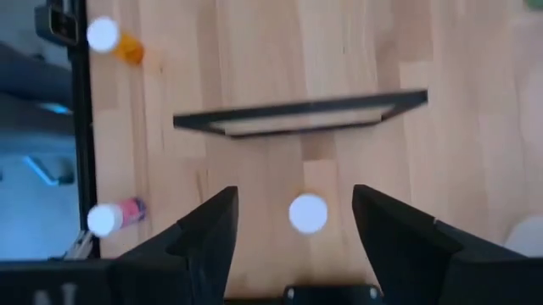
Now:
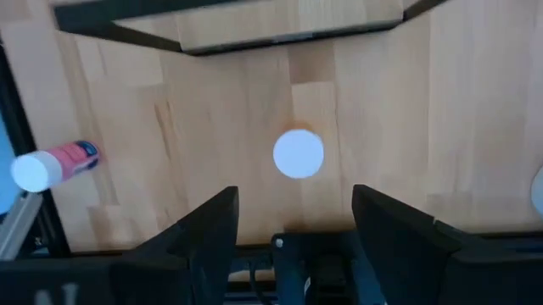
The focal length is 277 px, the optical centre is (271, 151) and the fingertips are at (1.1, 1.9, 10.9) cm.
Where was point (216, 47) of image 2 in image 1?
[249, 132]
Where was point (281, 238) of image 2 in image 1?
[292, 288]
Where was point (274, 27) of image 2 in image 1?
[291, 121]
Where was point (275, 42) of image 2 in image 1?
[290, 131]
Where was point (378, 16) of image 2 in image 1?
[364, 117]
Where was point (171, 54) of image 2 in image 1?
[214, 136]
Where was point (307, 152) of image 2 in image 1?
[314, 211]
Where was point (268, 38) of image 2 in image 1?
[287, 128]
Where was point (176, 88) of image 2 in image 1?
[215, 160]
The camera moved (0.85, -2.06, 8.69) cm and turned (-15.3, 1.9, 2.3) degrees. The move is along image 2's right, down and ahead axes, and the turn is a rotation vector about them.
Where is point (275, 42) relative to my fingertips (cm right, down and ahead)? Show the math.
In image 1: (290, 131)
Lens distortion: small, but there's too little parallax to triangulate reliably
Estimated depth ~ 27.8 cm
Right of the camera = (x - centre x) * depth / focal length = (275 - 271) * 27.8 / 277 = 0.4 cm
Down from the camera = (y - centre y) * depth / focal length = (42 - 151) * 27.8 / 277 = -10.9 cm
Offset = (right, down, depth) - fingertips = (0.4, -10.9, 27.8) - (1.1, 1.9, 10.9) = (-0.7, -12.8, 16.9) cm
Is that point where the fingertips would close? no
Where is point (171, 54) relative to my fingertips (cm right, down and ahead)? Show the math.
In image 1: (214, 136)
Lens distortion: small
With the camera's turn undone = (214, 136) rotated by (15.3, -1.9, -2.3) degrees = (199, 61)
Disparity in x = 199 - 171 = 28 px
Pixels from centre = 199 - 271 = -72 px
Depth = (focal length * move right - pixels from centre * move ahead) / disparity = (277 * 0.85 - (-72) * 8.69) / 28 = (235.45 - (-625.68)) / 28 = 861.13 / 28 = 30.8 cm
Right of the camera = (x - centre x) * depth / focal length = (171 - 271) * 30.8 / 277 = -11.1 cm
Down from the camera = (y - centre y) * depth / focal length = (54 - 151) * 30.8 / 277 = -10.8 cm
Offset = (right, down, depth) - fingertips = (-11.1, -10.8, 30.8) - (1.1, 1.9, 10.9) = (-12.2, -12.7, 19.9) cm
Is that point where the fingertips would close? no
